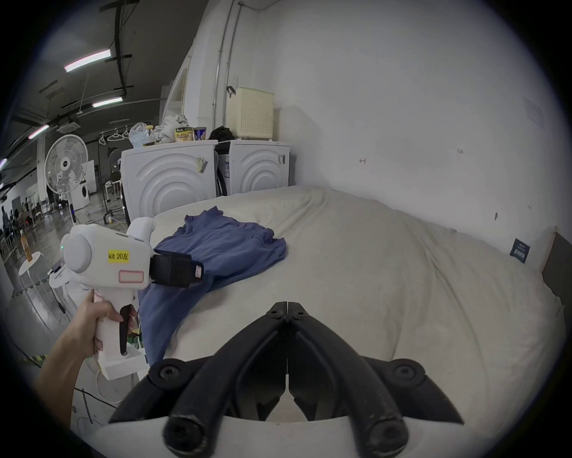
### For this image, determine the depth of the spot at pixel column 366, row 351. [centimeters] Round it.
~19 cm

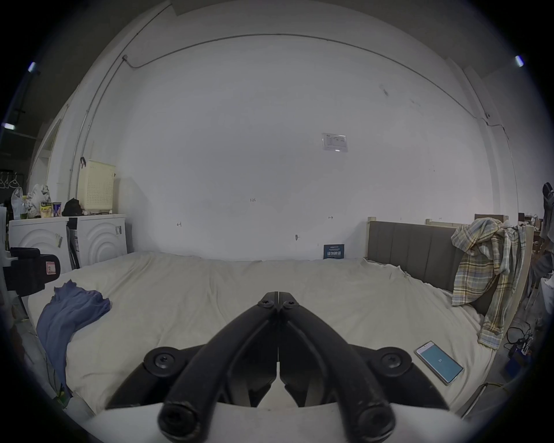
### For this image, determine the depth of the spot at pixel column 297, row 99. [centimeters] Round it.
~120 cm

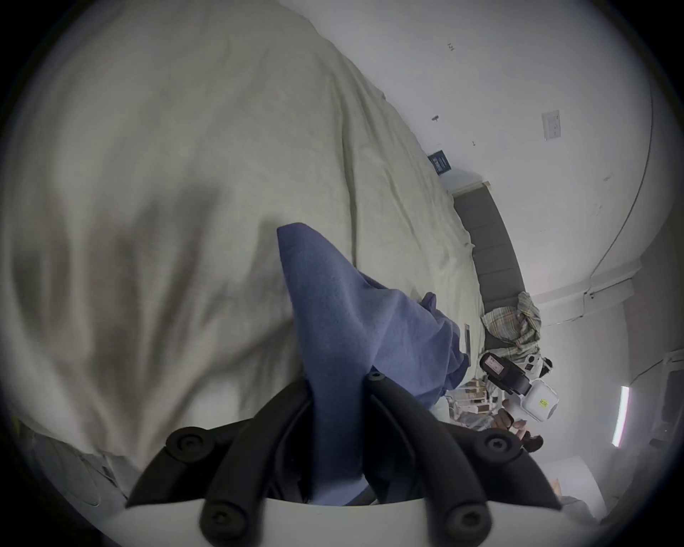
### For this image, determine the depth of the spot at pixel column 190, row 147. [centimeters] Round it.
~9 cm

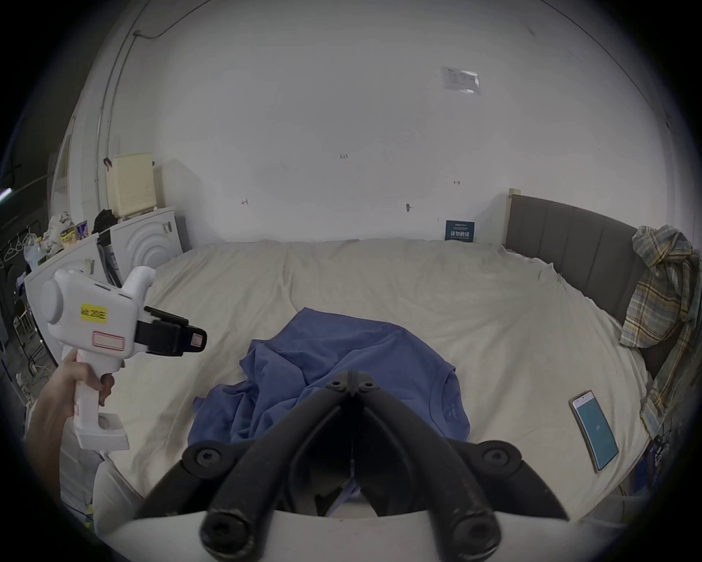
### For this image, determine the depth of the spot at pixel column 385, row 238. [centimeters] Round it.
~113 cm

